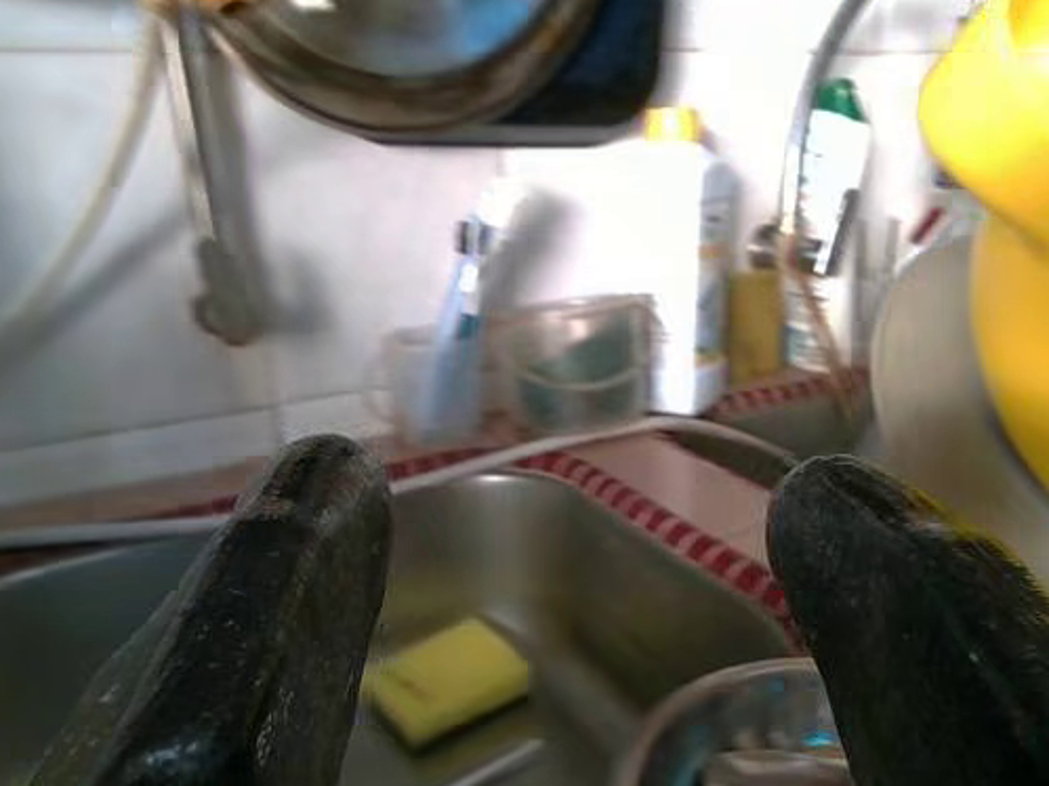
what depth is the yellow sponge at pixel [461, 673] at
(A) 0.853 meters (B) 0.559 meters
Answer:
(B)
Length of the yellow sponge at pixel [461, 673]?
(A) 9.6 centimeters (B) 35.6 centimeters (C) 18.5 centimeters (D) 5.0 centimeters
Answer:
(A)
